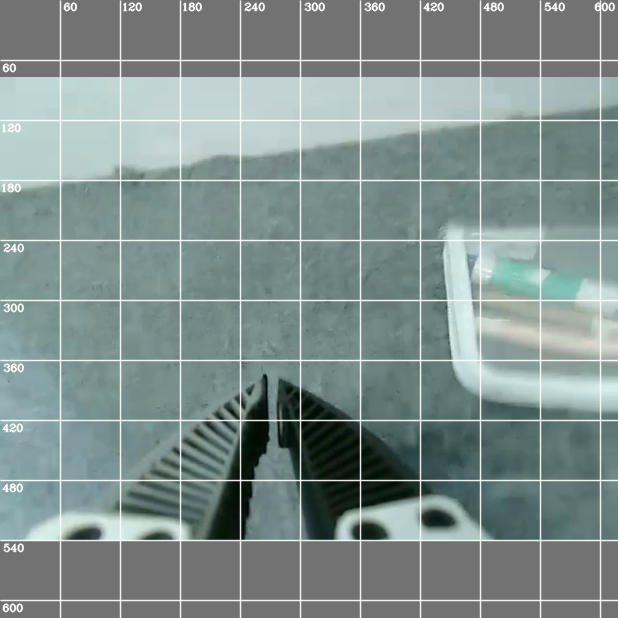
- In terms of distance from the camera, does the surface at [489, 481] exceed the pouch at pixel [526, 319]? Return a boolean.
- False
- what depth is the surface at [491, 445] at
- 21.0 centimetres
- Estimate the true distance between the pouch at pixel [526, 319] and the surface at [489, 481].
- 9.5 centimetres
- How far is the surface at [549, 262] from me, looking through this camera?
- 26.3 centimetres
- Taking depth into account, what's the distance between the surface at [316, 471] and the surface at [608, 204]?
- 29.5 centimetres
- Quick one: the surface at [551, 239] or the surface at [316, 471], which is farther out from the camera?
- The surface at [551, 239]
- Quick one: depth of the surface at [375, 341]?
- 24.8 centimetres
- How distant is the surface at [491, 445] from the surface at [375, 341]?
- 7.9 centimetres
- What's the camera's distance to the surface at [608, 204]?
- 28.6 centimetres
